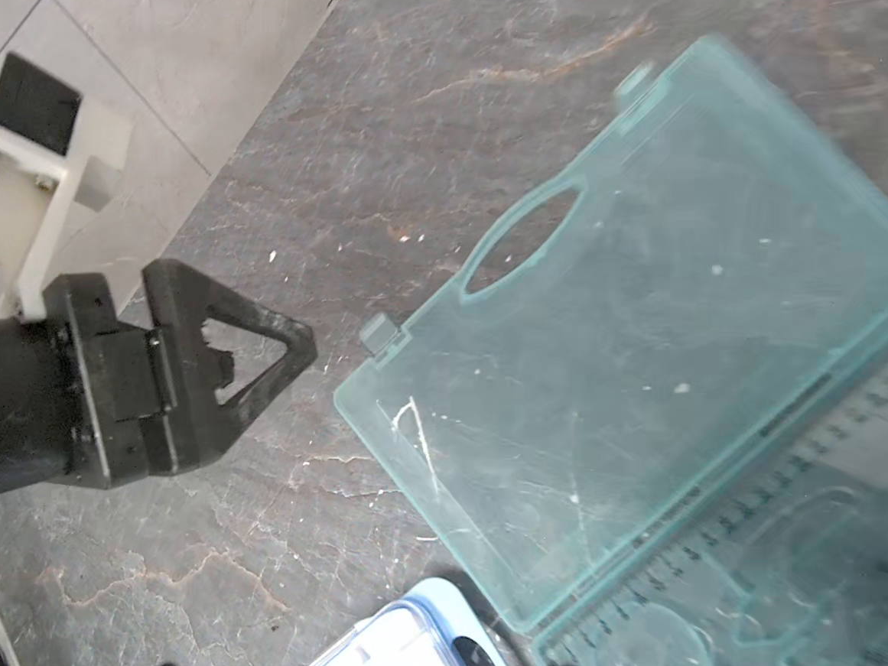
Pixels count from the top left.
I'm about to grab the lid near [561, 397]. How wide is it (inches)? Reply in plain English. The span of the lid near [561, 397] from edge to edge is 7.9 in.
